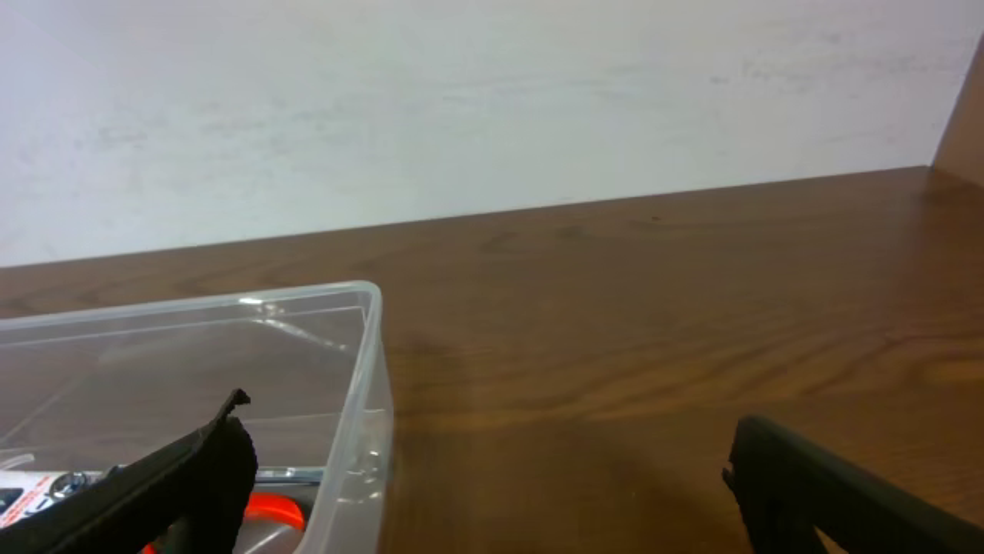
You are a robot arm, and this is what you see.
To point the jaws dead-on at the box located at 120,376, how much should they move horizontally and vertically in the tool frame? Left 0.243 m, down 0.125 m
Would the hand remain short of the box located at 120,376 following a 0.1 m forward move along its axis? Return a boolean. True
